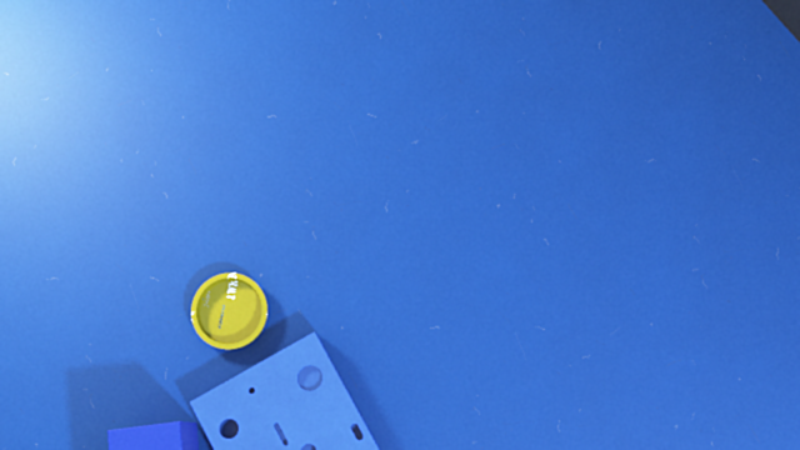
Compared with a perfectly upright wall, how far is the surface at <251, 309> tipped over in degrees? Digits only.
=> 90
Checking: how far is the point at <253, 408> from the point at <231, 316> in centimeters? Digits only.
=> 8.3
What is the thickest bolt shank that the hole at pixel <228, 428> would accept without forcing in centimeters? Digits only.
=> 1.6
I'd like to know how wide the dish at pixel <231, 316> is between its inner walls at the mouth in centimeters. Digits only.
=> 5.6
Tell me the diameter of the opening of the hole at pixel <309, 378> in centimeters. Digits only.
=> 2.1
